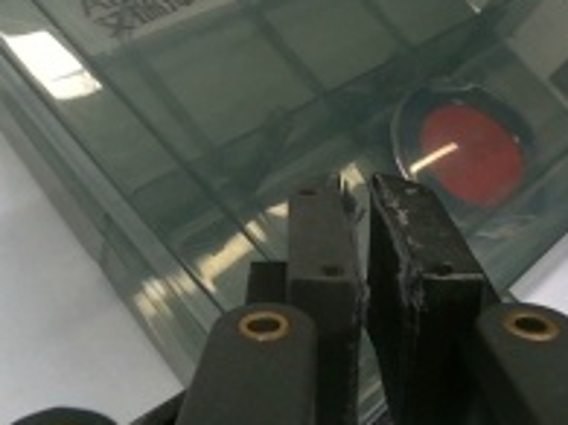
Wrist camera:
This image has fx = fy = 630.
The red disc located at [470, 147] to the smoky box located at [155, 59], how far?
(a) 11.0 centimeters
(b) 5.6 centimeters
(a) 11.0 centimeters
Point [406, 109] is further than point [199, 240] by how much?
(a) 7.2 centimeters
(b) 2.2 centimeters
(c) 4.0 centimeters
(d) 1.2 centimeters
(c) 4.0 centimeters
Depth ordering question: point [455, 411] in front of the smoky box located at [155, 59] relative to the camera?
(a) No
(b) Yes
(b) Yes
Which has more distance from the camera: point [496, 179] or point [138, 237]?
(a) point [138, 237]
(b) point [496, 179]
(b) point [496, 179]
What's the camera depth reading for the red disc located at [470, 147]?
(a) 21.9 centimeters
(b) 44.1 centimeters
(a) 21.9 centimeters
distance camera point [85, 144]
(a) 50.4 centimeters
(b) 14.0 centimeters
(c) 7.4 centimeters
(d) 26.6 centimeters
(b) 14.0 centimeters
